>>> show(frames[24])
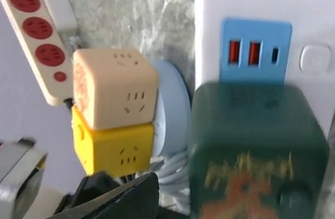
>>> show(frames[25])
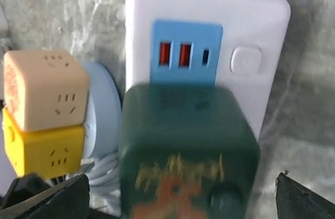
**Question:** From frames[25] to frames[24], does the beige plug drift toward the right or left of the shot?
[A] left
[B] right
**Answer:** B

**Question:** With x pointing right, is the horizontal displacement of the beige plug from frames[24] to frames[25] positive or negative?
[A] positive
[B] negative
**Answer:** B

